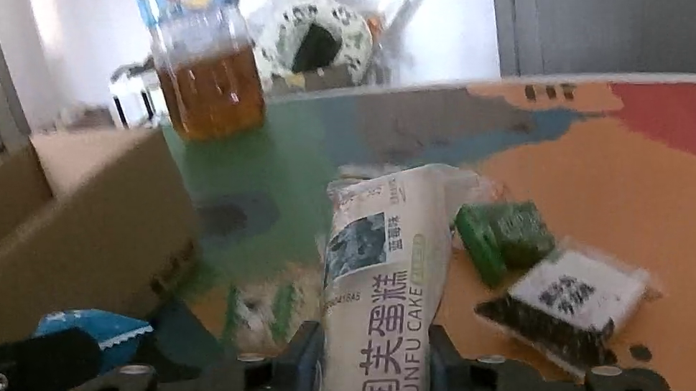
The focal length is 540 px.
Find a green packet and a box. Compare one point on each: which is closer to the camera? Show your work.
Green packet: at (505, 236), depth ≈ 27.7 cm
Box: at (82, 220), depth ≈ 25.0 cm
Comparison: 25.0 < 27.7
Answer: box
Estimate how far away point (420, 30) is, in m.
1.92
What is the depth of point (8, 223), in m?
0.34
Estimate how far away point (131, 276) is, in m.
0.28
